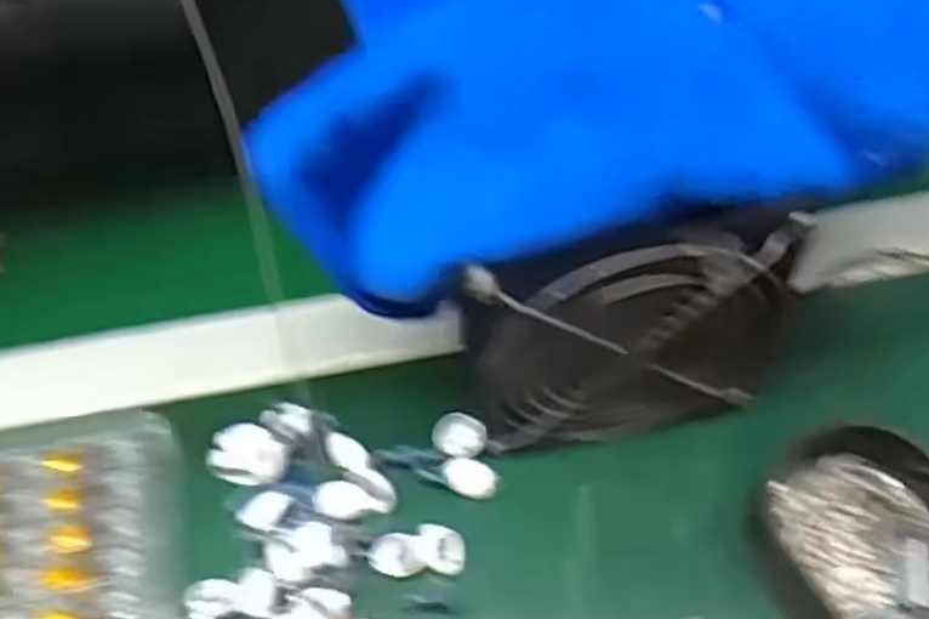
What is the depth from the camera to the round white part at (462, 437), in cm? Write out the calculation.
Edges: (430, 434), (487, 434)
True size parallel to the image plane ~ 2.4 cm
Size in the image = 487 - 430 = 57 px
Focal length ~ 890 px
Depth = focal length * true size / size in the image = 890 * 2.4 / 57 = 37.5 cm
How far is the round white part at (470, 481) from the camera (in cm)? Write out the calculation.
Edges: (441, 472), (499, 485)
True size parallel to the image plane ~ 2.5 cm
Size in the image = sqrt((499 - 441)**2 + (485 - 472)**2) = 59 px
Depth = focal length * true size / size in the image = 890 * 2.5 / 59 = 37.7 cm
